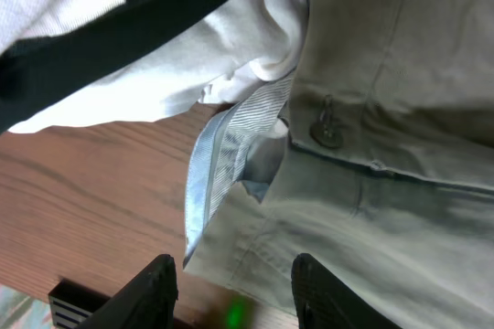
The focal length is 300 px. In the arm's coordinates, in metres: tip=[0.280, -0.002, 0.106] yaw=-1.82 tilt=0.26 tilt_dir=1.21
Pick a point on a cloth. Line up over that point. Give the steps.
Cloth: at (249, 36)
Spot straight below the gripper: (276, 149)
Offset right in the picture ≈ -0.013 m
Offset up in the picture ≈ 0.068 m
Picture right, in the arm's axes = (cos(yaw), sin(yaw)) = (cos(-1.82), sin(-1.82)) = (-0.247, -0.969)
Picture up, in the arm's axes = (-sin(yaw), cos(yaw)) = (0.969, -0.247)
Move = offset right * picture right + offset up * picture up = -0.013 * (-0.247, -0.969) + 0.068 * (0.969, -0.247) = (0.069, -0.004) m
New position = tip + move = (0.280, -0.002) + (0.069, -0.004) = (0.349, -0.006) m
Length of the move = sqrt(0.069^2 + (-0.004)^2) = 0.069 m
Lined up to begin with (within 0.02 m)? 0.069 >= 0.02, so no
